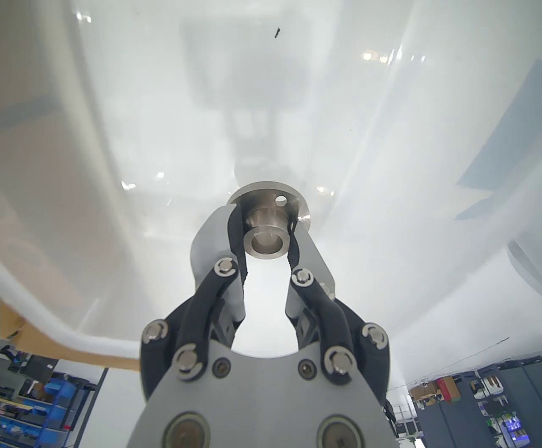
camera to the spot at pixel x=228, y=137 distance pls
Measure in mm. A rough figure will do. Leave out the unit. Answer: 132
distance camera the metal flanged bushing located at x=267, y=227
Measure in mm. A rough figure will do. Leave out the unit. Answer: 126
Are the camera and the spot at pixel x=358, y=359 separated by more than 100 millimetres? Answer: no
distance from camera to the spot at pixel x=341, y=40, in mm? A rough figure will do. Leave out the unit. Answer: 100
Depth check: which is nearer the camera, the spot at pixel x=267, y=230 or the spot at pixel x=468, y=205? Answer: spot at pixel x=267, y=230
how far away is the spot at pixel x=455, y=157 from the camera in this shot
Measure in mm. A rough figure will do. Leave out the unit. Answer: 141
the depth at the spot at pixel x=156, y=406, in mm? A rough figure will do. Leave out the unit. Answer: 49
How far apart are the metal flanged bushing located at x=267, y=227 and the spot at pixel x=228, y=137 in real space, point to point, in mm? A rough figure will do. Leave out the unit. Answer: 65
